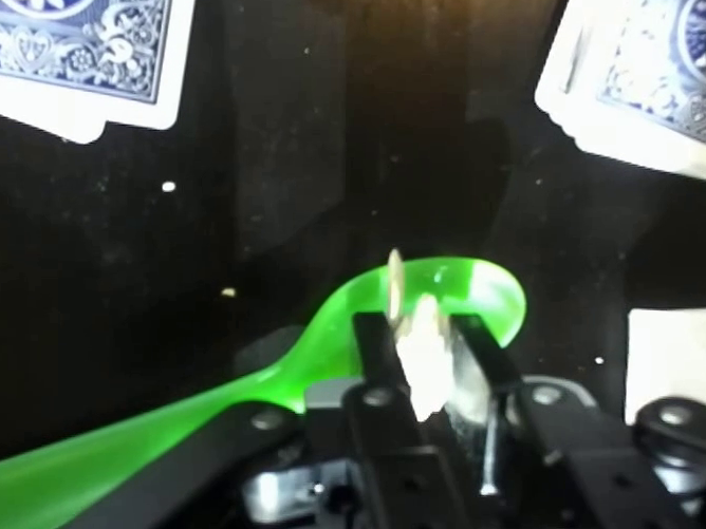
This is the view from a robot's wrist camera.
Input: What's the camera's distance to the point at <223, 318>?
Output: 178mm
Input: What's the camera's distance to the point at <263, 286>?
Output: 179mm
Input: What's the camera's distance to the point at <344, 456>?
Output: 120mm
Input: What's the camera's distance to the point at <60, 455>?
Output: 166mm
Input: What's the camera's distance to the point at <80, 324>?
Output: 171mm
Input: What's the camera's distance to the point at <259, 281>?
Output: 179mm
